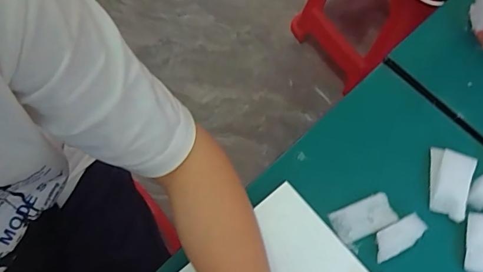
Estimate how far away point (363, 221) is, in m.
0.367
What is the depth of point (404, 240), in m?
0.349
